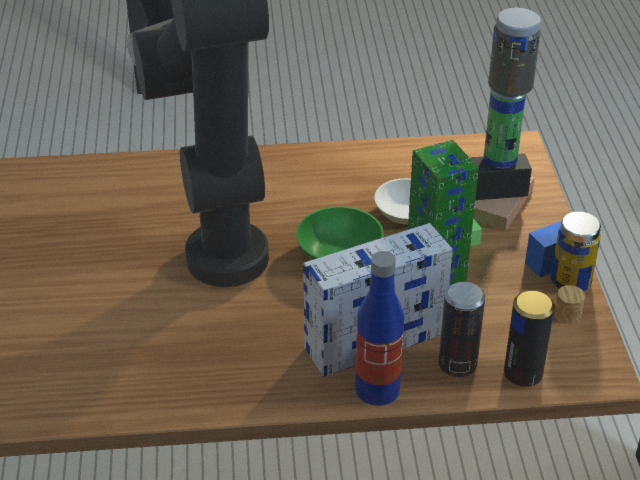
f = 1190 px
* **the jar at (514,52) max extent:** 0.13 m.
* **the jar at (514,52) width estimate:** 0.06 m.
* **width (the bottle):** 0.06 m.
* **straight-line distance the bottle at (380,335) to the box at (503,179):** 0.47 m.
* **more remote of the bottle and the box at (503,179):** The box.
